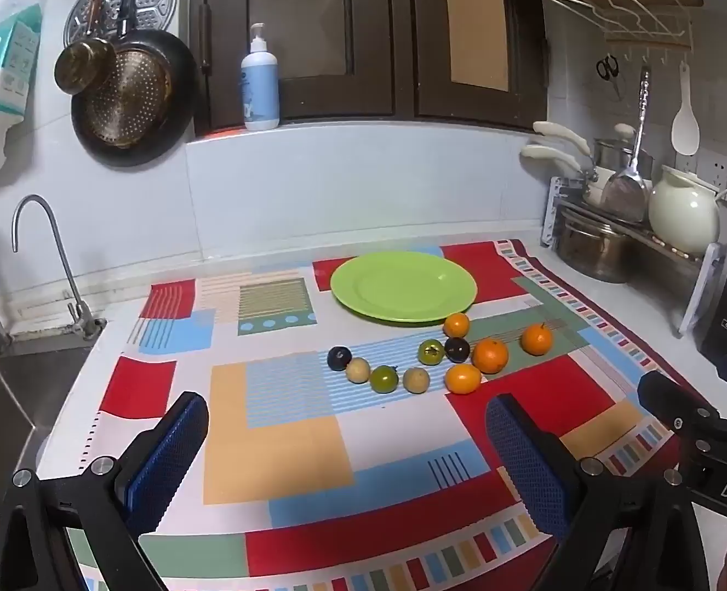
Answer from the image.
**Which is farther from the spot the photo was taken from, point [343, 537] or point [379, 185]? Answer in a sentence.**
That's point [379, 185].

**Which is farther from the spot the photo was taken from, point [574, 66] or point [136, 180]? Answer in a sentence.**
That's point [574, 66].

**Which is farther from the spot the photo was taken from, point [298, 10] or point [122, 388]? Answer in a sentence.**
That's point [298, 10].

